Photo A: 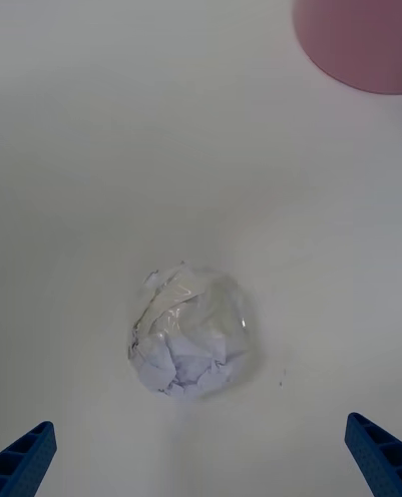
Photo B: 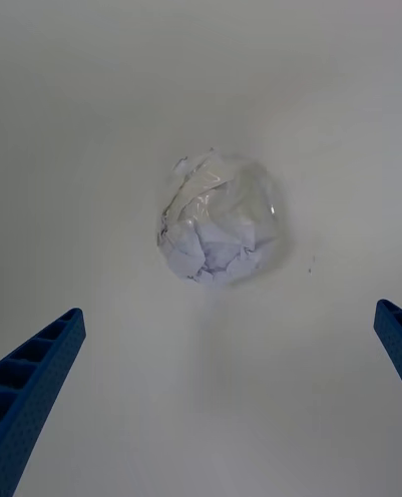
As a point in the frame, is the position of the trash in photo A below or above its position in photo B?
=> below
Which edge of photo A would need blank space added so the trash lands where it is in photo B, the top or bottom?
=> bottom
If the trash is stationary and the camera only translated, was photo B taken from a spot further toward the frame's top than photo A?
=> no
